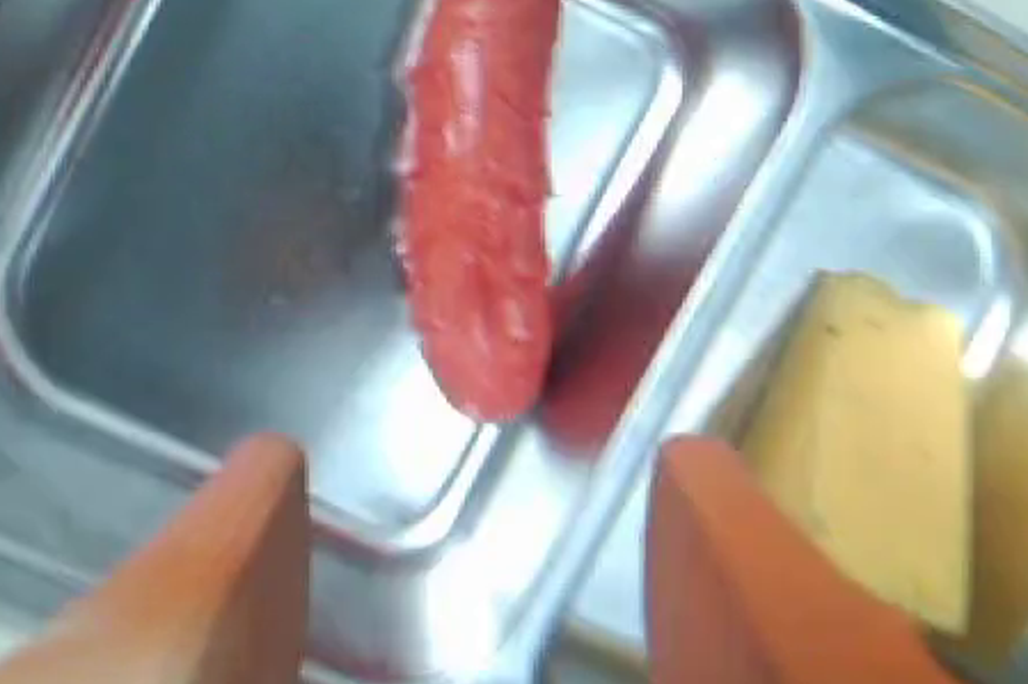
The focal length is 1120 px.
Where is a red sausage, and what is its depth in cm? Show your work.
Position in the image: (475, 165)
Endpoints: (405, 175), (549, 178)
Span in pixels = sqrt((549 - 405)^2 + (178 - 175)^2) = 144 px
Physical span: about 2.7 cm
Depth = focal length * physical span / span in pixels = 1120 * 2.7 / 144 = 21.0 cm
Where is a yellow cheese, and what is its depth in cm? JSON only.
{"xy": [855, 440], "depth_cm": 20.7}
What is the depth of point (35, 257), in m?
0.22
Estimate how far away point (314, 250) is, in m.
0.23
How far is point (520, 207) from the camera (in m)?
0.21
